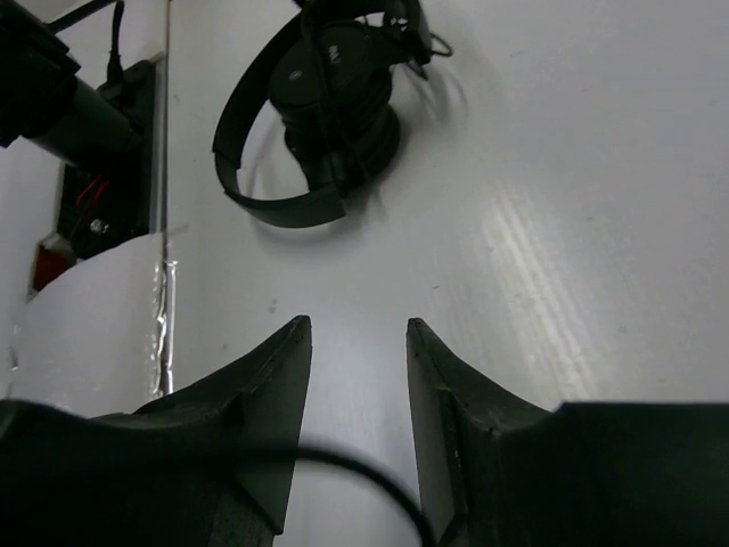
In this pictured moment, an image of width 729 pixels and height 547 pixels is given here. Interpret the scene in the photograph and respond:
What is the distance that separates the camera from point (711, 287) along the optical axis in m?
0.184

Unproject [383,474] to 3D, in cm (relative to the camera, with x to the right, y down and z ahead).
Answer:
(0.4, 9.6, 20.8)

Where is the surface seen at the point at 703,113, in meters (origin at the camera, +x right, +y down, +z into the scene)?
(0.158, -0.075, 0.212)

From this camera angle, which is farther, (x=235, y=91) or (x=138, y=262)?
(x=138, y=262)

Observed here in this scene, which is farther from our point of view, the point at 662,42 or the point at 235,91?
the point at 235,91

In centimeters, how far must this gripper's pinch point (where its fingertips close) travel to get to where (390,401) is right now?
8.5

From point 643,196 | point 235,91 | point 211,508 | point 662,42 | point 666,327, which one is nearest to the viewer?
point 211,508

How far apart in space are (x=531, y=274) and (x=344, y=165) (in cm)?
11.3

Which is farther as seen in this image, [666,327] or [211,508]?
[666,327]

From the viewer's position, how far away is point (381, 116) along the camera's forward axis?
9.77 inches

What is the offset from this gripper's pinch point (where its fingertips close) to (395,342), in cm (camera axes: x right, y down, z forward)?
(1.7, 1.8, 8.1)

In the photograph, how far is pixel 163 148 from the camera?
0.375m

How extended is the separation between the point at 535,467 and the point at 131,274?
342 mm

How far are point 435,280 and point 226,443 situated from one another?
0.585 ft

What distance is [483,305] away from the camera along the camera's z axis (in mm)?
219

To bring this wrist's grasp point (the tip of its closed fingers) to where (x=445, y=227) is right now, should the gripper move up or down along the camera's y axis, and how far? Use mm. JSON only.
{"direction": "up", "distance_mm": 42}

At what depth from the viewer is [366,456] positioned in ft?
0.704

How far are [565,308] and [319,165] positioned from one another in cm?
14.7

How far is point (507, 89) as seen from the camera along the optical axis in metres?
0.261

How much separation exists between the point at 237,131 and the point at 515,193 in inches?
7.28

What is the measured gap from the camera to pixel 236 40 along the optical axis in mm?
394

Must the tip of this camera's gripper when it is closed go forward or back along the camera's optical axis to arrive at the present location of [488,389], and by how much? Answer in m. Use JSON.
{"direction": "back", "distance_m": 0.062}

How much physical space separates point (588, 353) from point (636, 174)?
0.299 feet

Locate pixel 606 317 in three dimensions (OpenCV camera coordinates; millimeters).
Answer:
(102, 21, 196)

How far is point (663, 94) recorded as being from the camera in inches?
8.78

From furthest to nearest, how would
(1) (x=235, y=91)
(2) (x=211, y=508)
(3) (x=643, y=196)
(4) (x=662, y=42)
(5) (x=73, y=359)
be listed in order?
1. (5) (x=73, y=359)
2. (1) (x=235, y=91)
3. (4) (x=662, y=42)
4. (3) (x=643, y=196)
5. (2) (x=211, y=508)

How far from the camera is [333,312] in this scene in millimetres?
251
